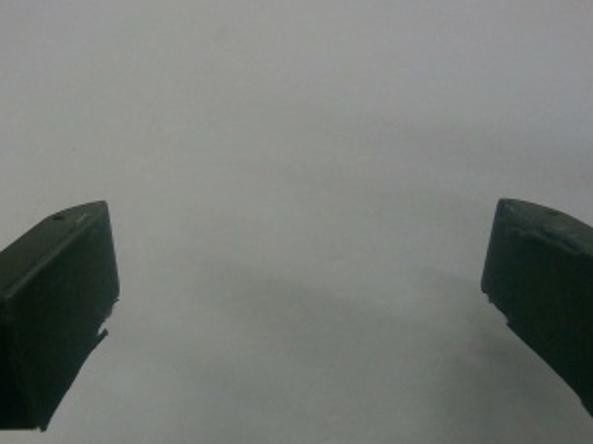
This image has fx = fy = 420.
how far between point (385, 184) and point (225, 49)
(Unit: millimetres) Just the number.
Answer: 97
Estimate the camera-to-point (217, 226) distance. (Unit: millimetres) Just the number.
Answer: 136
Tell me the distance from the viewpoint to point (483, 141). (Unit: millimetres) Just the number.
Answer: 138
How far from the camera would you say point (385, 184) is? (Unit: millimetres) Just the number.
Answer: 135
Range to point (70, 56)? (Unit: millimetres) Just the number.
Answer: 196
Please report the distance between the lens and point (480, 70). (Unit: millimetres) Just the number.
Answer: 153
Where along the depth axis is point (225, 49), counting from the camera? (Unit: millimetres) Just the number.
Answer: 180
